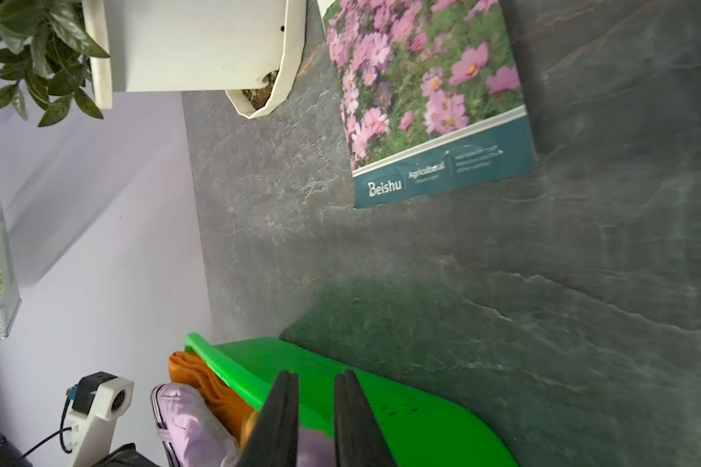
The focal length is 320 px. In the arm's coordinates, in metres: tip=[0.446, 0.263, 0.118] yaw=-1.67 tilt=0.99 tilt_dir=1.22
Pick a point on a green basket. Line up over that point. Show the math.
Green basket: at (454, 460)
Spot straight below the gripper: (497, 293)
Gap right in the picture ≈ 0.007 m, ignoring height (the point only appears left of the landing spot because of the viewpoint)
Gap up in the picture ≈ -0.065 m
Picture right, in the arm's axes = (cos(yaw), sin(yaw)) = (cos(-1.67), sin(-1.67)) = (-0.099, -0.995)
Picture up, in the arm's axes = (-sin(yaw), cos(yaw)) = (0.995, -0.099)
Move = gap right × picture right + gap up × picture up = 0.007 × (-0.099, -0.995) + (-0.065) × (0.995, -0.099) = (-0.065, -0.001) m
New position = tip + move = (0.446, 0.263) + (-0.065, -0.001) = (0.381, 0.262) m
Distance to move = √((-0.065)² + (-0.001)²) = 0.065 m
Lined up to begin with (within 0.02 m)? 0.065 ≥ 0.02, so no
